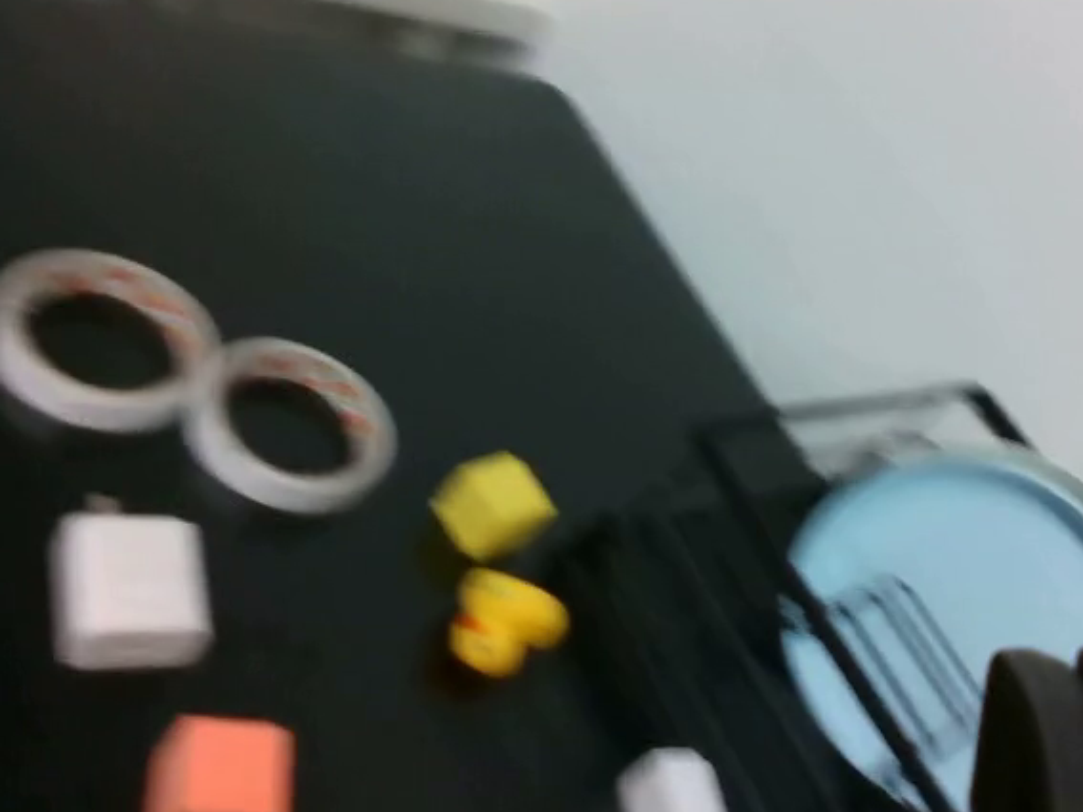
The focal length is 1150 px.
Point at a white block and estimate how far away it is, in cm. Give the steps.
Position in the image: (128, 589)
Edge pixels: (130, 514), (130, 669)
Span in pixels = 669 - 514 = 155 px
True span ≈ 5.8 cm
Depth = focal length · true span / span in pixels = 1150 · 5.8 / 155 = 43.0 cm
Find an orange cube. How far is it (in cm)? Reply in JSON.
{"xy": [216, 780], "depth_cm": 39.3}
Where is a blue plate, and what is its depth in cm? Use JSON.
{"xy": [954, 574], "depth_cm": 62.1}
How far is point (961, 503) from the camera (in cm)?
61.6
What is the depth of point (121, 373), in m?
0.518
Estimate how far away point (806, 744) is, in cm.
61.2
